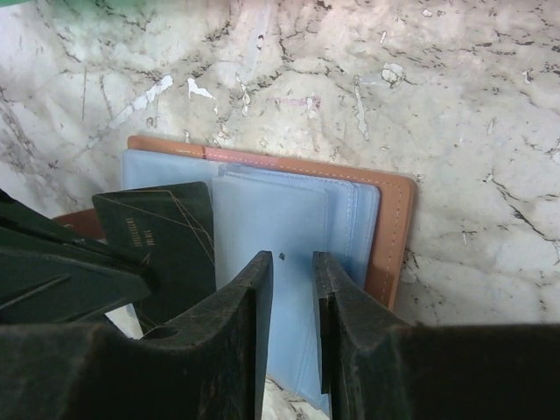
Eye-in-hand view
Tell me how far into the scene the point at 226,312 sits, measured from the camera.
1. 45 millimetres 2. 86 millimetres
2. 86 millimetres
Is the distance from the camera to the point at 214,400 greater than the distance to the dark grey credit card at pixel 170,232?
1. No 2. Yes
1. No
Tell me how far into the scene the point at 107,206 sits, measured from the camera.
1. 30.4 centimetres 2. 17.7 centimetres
2. 17.7 centimetres
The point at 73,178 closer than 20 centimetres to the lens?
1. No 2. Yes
1. No
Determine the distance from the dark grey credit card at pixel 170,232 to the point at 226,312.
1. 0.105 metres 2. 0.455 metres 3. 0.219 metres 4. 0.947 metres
1. 0.105 metres
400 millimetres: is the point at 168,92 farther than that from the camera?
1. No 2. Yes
1. No
